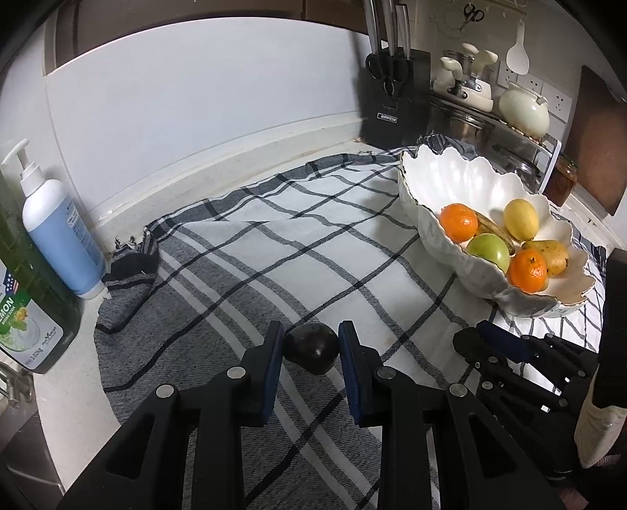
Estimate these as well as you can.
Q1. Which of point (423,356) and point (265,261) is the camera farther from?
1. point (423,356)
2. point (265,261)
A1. 2.

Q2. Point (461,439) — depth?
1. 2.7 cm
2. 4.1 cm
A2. 2.

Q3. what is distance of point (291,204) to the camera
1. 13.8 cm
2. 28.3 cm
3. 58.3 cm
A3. 2.

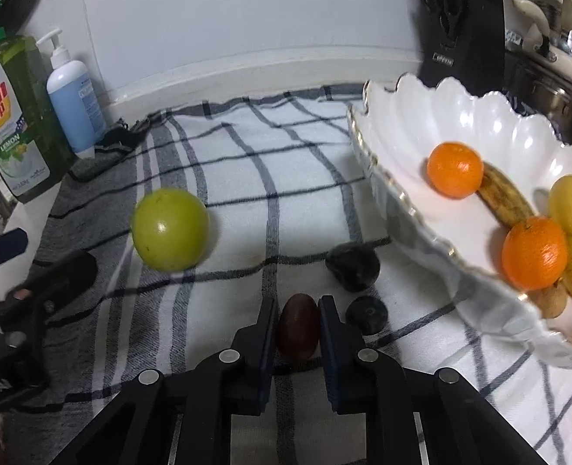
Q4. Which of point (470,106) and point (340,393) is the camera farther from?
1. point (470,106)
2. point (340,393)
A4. 1.

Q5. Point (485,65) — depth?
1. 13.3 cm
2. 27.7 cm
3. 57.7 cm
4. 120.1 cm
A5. 2.

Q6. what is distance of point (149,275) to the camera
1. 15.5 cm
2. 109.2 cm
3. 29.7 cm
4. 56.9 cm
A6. 1.

